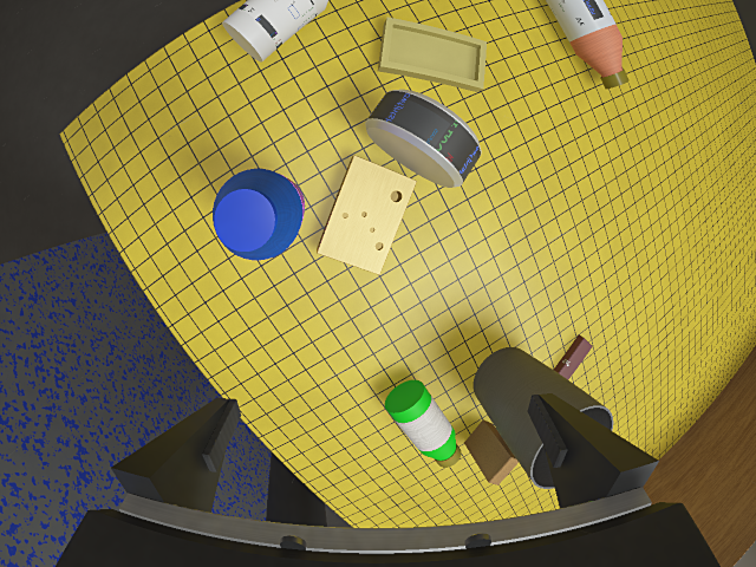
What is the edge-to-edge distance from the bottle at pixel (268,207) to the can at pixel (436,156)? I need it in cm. 6.6
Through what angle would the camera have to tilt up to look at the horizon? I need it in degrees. 72
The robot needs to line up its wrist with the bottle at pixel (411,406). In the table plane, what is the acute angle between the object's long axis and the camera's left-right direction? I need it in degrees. 59
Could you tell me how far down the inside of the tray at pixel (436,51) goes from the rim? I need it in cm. 0.8
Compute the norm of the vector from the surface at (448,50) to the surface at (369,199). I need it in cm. 15.6
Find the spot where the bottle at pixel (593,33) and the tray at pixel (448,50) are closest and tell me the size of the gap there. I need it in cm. 9.6
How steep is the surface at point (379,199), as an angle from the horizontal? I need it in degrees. 0
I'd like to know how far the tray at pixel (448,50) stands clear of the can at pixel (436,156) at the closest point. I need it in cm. 3.4
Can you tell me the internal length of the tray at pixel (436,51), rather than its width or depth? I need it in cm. 8.1
